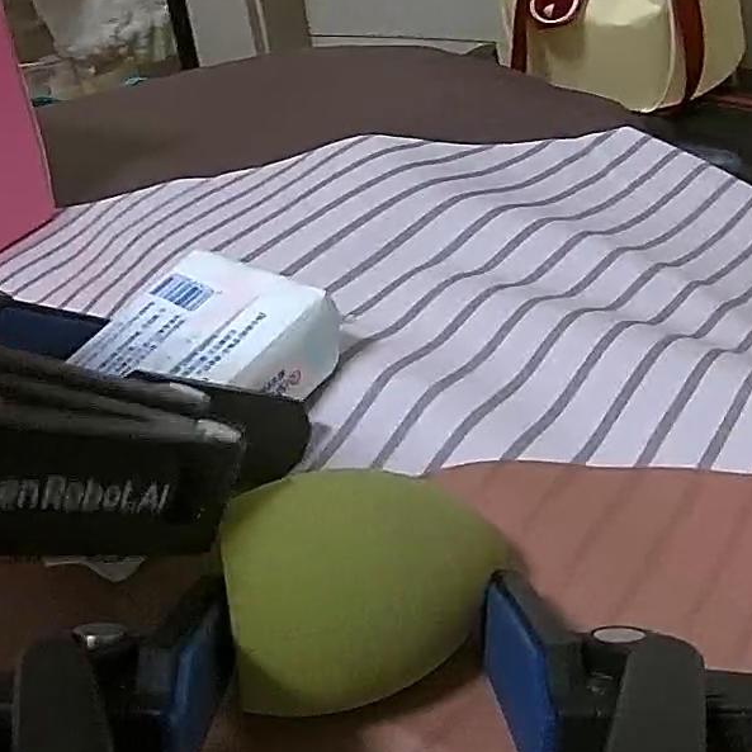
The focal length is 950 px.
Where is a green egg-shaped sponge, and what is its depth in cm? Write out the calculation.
Location: (359, 573)
Edges: (229, 605), (496, 568)
Size in the image = √((496 − 229)² + (605 − 568)²) = 270 px
Real size ≈ 4.1 cm
Depth = focal length × real size ÷ size in the image = 950 × 4.1 ÷ 270 = 14.4 cm
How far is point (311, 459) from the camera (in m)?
0.208
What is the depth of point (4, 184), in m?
0.311
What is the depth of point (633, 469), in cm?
19.5
